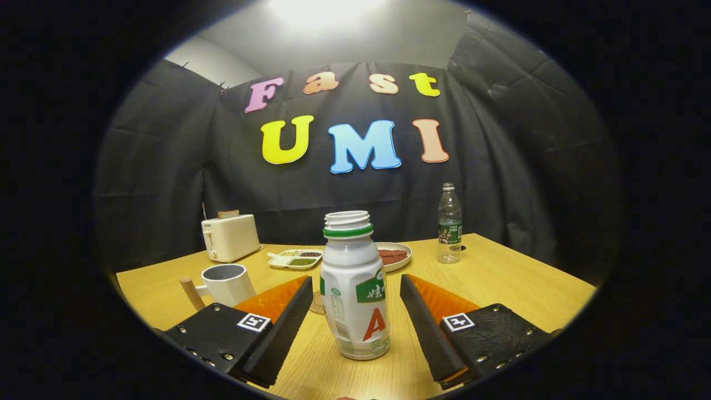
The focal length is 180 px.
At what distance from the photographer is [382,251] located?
0.535 m

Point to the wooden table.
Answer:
(511, 283)

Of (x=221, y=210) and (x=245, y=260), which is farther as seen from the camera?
(x=221, y=210)

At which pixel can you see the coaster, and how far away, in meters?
(318, 304), 0.281 meters

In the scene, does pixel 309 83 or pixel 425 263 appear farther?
pixel 309 83

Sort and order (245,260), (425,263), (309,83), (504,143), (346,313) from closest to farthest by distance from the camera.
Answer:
(346,313)
(425,263)
(245,260)
(504,143)
(309,83)

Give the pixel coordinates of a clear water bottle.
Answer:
(450, 223)

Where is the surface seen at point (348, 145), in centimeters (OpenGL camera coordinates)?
(-5.8, 35.3, -85.4)

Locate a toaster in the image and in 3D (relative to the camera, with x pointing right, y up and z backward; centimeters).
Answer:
(230, 237), at (-44.5, -11.9, -50.6)

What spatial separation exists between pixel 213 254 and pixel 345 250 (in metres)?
0.609

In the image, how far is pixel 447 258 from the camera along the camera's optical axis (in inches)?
16.10

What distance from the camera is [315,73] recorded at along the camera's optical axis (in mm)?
872

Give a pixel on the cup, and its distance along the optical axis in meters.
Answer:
[228, 284], 0.163 meters

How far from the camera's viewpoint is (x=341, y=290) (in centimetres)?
12.0

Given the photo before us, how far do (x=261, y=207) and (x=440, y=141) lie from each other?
1.030 metres

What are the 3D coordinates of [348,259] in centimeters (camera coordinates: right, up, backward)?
(-0.8, -4.3, -12.5)

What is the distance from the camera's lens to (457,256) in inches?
15.91

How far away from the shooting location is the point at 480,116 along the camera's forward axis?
72.9 cm

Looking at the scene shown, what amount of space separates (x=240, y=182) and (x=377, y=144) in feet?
2.618

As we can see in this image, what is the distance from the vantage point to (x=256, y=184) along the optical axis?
87.5cm

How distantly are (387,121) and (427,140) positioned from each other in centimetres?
24.1

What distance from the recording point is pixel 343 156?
2.803 ft
